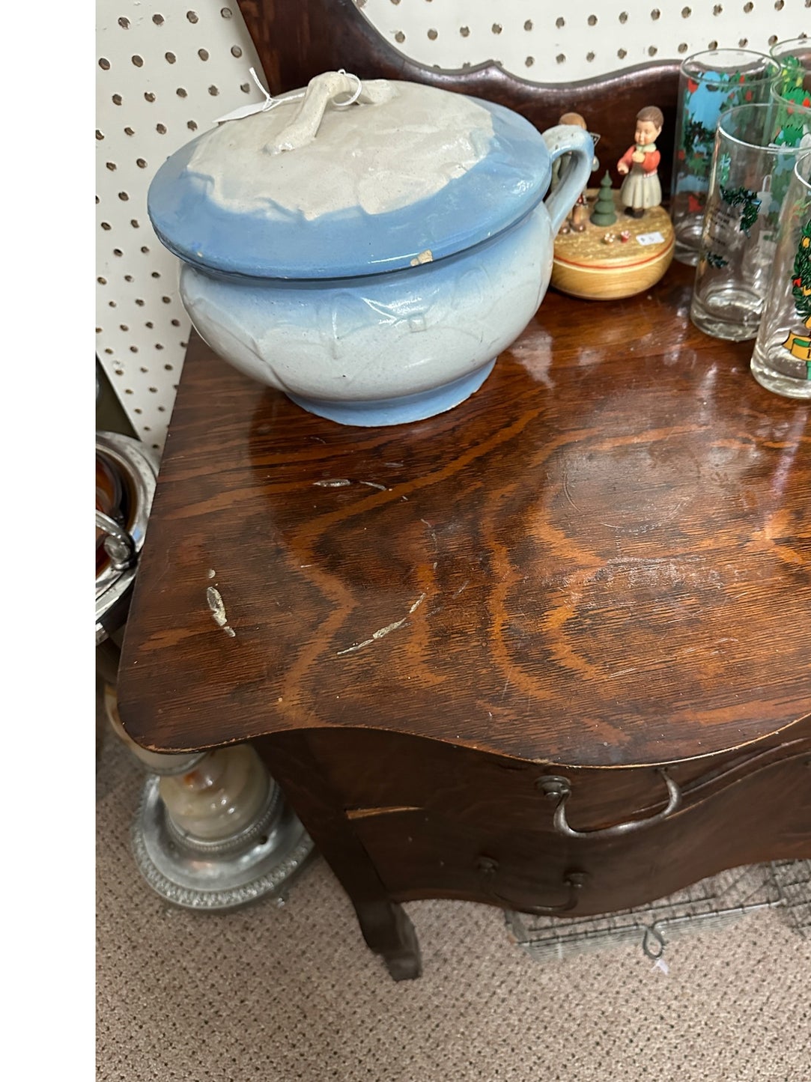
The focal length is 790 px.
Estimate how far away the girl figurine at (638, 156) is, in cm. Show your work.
Edge pixels: (642, 108), (639, 217)
True size ≈ 10.7 cm
Size in the image = √((642 − 639)² + (217 − 108)²) = 109 px
Depth = focal length × true size / size in the image = 790 × 10.7 / 109 = 77.6 cm
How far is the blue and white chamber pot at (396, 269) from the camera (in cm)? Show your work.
Edge pixels: (147, 191), (581, 191)
True size ≈ 30.5 cm
Size in the image = 581 − 147 = 434 px
Depth = focal length × true size / size in the image = 790 × 30.5 / 434 = 55.5 cm
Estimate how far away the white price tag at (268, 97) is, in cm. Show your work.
Edge pixels: (216, 120), (305, 92)
True size ≈ 7.4 cm
Size in the image = √((305 − 216)² + (120 − 92)²) = 93 px
Depth = focal length × true size / size in the image = 790 × 7.4 / 93 = 62.9 cm
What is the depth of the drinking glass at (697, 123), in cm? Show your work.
Edge pixels: (769, 55), (678, 260)
True size ≈ 22.1 cm
Size in the image = √((769 − 678)² + (260 − 55)²) = 224 px
Depth = focal length × true size / size in the image = 790 × 22.1 / 224 = 77.9 cm
